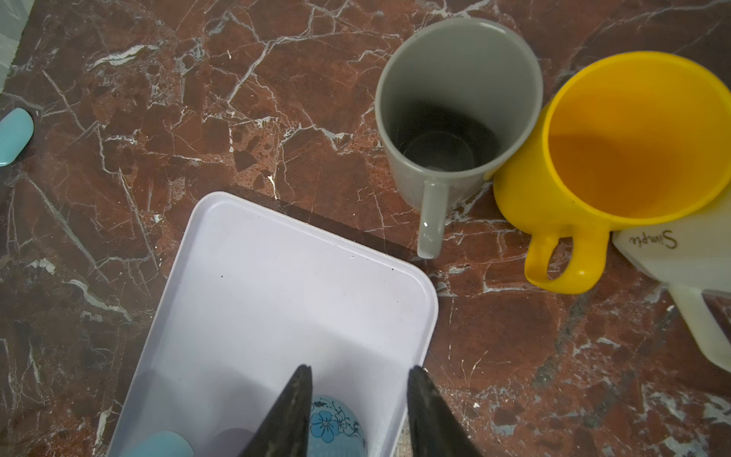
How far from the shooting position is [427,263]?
23.4 cm

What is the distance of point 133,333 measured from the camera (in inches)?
11.77

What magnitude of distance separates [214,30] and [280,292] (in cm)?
31.2

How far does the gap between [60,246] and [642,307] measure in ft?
2.06

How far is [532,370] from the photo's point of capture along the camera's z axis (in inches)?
8.20

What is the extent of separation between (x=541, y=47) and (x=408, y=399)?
11.64 inches

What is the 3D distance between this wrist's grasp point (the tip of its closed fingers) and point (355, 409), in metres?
0.17

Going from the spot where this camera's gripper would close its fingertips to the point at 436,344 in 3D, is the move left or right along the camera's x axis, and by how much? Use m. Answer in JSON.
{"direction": "right", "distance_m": 0.072}

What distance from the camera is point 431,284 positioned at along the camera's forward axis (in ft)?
0.71

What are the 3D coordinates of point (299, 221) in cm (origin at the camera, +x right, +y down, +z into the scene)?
(-5.5, -0.8, 25.1)

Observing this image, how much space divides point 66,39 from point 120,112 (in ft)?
0.56

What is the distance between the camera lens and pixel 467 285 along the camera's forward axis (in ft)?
0.74

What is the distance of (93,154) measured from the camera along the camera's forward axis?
0.34m

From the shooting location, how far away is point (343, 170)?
262 millimetres

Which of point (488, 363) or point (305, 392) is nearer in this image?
point (305, 392)

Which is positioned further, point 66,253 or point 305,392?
point 66,253

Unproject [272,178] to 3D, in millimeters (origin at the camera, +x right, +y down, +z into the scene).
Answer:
(-91, -53, 279)

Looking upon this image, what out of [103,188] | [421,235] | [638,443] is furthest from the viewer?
[103,188]

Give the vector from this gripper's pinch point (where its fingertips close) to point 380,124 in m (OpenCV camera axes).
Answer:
(0.015, -0.105, 0.046)

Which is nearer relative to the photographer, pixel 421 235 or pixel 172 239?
pixel 421 235

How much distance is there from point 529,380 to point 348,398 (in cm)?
15.3

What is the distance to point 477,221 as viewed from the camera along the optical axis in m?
0.23

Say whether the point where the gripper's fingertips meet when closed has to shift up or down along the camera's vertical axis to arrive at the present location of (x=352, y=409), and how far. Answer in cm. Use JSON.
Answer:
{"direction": "down", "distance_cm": 10.2}

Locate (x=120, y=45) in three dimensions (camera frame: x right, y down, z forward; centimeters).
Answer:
(-32.3, -23.9, 35.3)

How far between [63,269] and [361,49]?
0.45 metres

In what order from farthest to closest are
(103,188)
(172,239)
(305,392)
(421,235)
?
(103,188) > (172,239) > (421,235) > (305,392)

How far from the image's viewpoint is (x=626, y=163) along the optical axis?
17.5 cm
